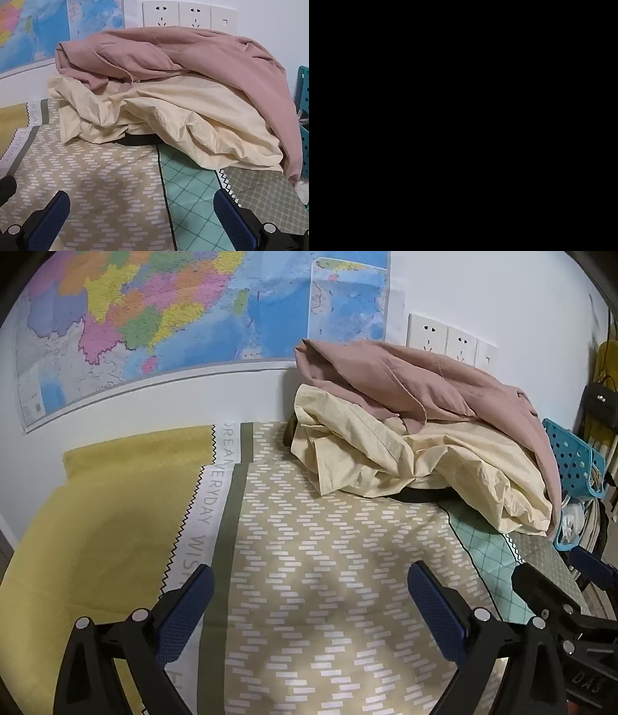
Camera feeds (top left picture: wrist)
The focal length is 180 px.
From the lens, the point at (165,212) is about 179 millimetres away.
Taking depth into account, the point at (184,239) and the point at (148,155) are 135 millimetres apart.
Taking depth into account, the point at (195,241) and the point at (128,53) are 256 millimetres apart.
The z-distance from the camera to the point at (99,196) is 197 millimetres.
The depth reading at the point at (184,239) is 151 millimetres.
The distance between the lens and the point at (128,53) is 249 millimetres.
